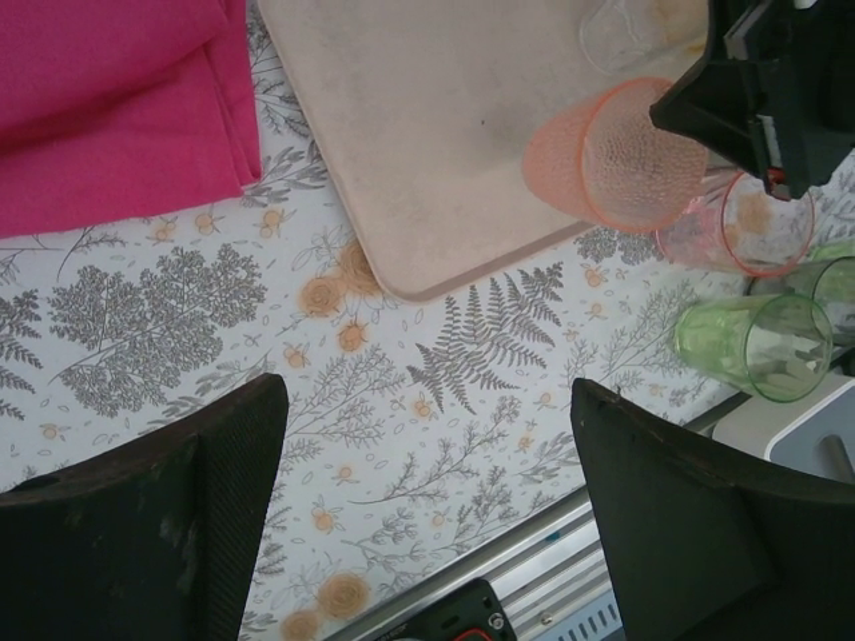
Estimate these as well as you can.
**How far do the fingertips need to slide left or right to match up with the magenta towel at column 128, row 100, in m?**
left: 0.195 metres

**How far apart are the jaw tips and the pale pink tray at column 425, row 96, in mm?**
316 millimetres

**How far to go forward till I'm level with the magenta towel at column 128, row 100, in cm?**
24.2 centimetres

